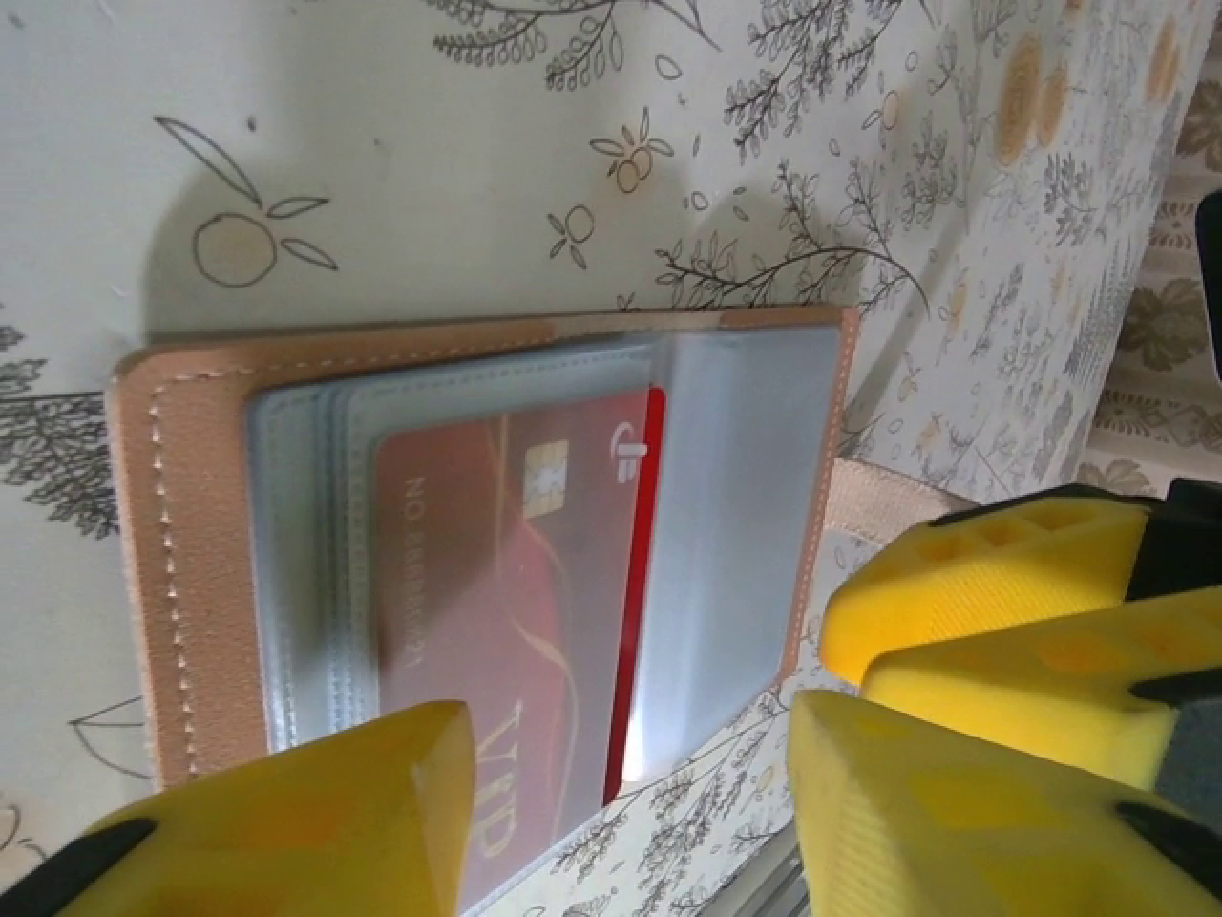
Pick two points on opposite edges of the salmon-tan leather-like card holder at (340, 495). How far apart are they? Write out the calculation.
True size ≈ 6.6 cm
Opposite edges: (480, 321), (496, 741)
Size in pixels = sqrt((496 - 480)^2 + (741 - 321)^2) = 420 px
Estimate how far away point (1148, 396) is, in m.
0.569
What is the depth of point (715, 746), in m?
0.209
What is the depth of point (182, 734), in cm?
8.4
